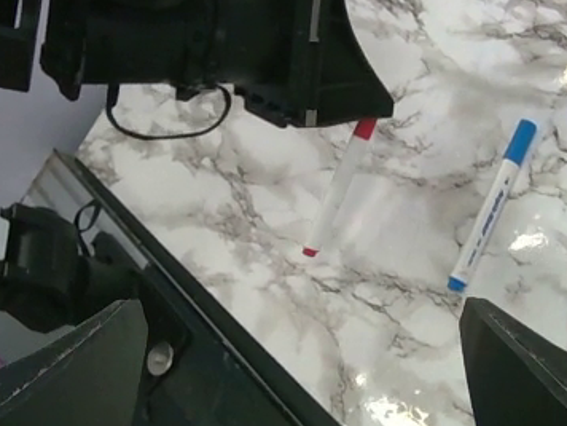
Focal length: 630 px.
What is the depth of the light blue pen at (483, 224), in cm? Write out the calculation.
True size ≈ 12.4 cm
Opposite edges: (453, 291), (530, 121)
Apparent size = √((530 − 453)² + (291 − 121)²) = 187 px
Distance = focal length × true size ÷ apparent size = 630 × 12.4 ÷ 187 = 41.8 cm
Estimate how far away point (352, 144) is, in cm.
44.2
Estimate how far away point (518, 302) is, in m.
0.386
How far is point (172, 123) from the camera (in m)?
0.662
